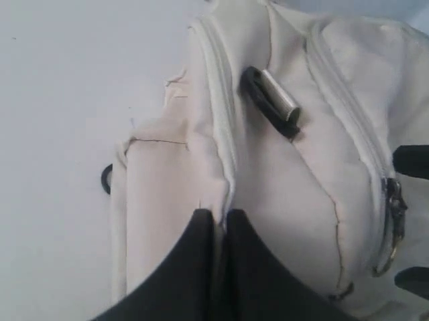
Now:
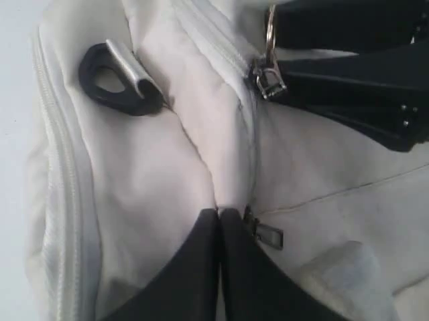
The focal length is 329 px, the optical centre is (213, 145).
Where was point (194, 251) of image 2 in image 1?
on the gripper
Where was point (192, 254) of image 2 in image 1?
on the gripper
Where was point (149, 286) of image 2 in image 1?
on the gripper
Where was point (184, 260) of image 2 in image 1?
on the gripper
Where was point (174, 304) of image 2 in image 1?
on the gripper
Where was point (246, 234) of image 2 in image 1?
on the gripper
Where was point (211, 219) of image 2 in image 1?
on the gripper
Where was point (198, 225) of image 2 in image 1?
on the gripper
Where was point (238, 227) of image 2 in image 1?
on the gripper
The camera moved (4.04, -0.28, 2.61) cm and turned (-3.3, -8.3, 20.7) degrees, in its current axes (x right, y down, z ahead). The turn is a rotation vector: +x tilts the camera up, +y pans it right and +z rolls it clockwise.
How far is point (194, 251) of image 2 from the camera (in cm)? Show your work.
Same point in image 1: it moves with the camera, so can't triangulate
Depth ≈ 8.7 cm
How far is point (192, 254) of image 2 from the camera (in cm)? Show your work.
Same point in image 1: it moves with the camera, so can't triangulate
Depth ≈ 8.5 cm
